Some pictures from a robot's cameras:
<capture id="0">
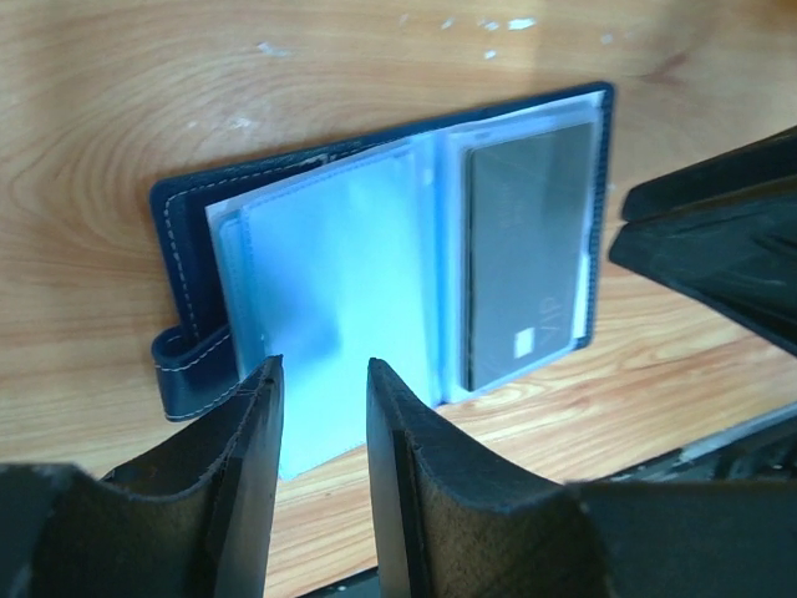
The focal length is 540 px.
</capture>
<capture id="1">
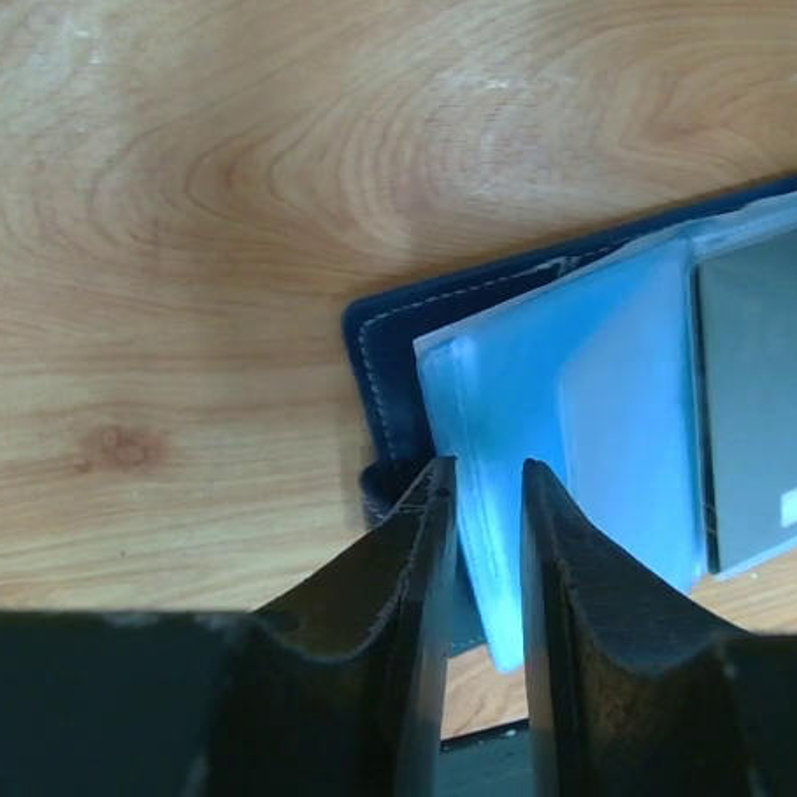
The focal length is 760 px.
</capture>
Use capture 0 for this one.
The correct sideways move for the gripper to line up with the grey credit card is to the right.
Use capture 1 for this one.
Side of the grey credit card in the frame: right.
